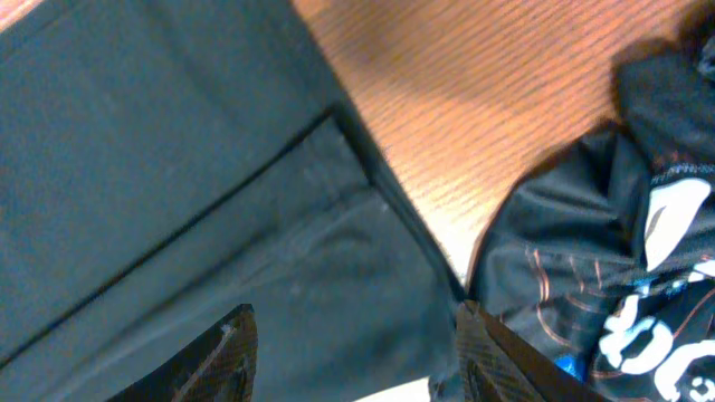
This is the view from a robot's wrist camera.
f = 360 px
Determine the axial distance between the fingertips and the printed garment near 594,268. roughly 8.0 centimeters
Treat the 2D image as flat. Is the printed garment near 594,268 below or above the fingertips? above
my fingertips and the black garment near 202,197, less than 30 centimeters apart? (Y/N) Y
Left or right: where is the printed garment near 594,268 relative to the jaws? right
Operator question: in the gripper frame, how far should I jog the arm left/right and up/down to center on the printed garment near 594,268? right: 12.1 centimeters, down: 3.6 centimeters
